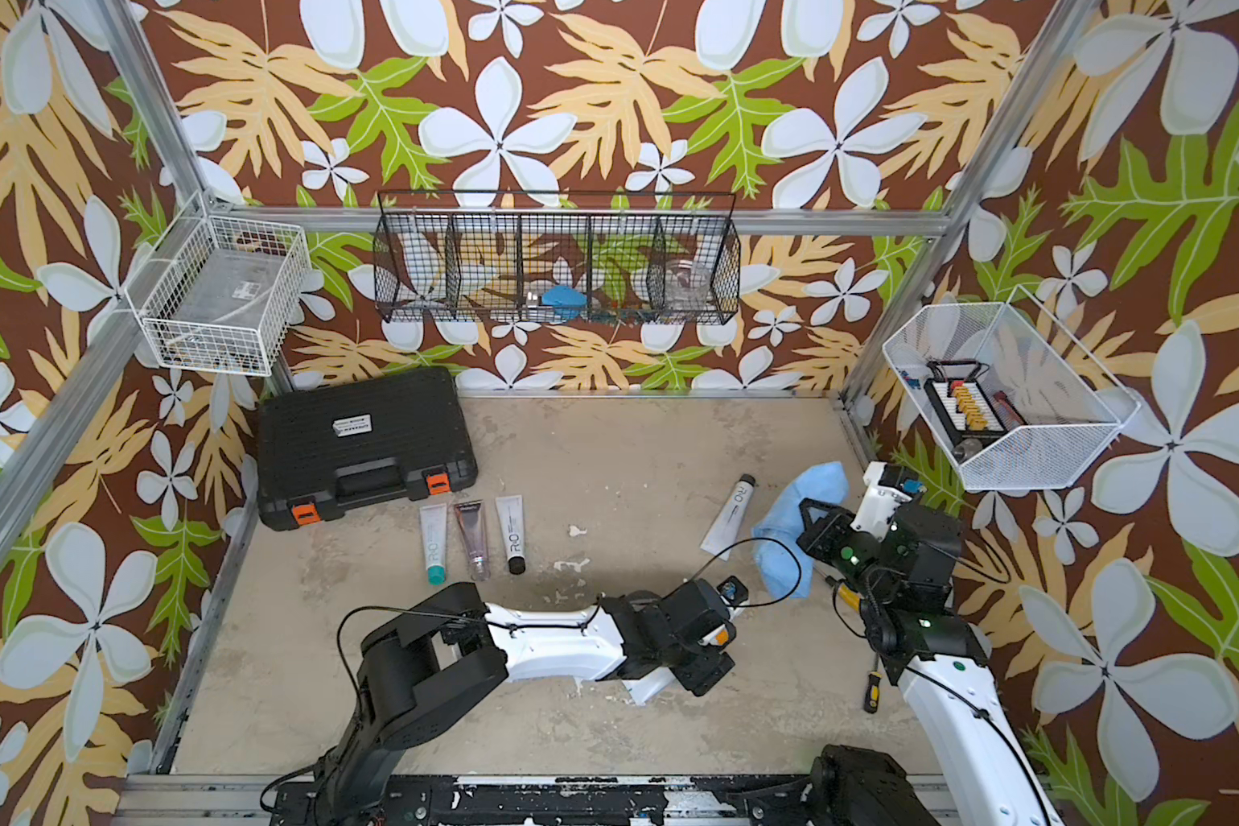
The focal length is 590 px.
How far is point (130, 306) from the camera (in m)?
0.735
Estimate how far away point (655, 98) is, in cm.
82.5
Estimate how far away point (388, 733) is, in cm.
47.5
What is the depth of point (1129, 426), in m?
0.660
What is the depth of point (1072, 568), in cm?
73.7
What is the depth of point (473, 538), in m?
1.015
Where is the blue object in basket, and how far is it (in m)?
(565, 301), 0.964 m
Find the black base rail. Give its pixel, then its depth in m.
(780, 810), 0.757 m
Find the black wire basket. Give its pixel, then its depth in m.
(453, 259), 0.992 m
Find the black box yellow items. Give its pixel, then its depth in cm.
(955, 388), 86.3 cm
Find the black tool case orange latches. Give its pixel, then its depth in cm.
(330, 450), 105.9 cm
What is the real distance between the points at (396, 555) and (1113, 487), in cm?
97.8
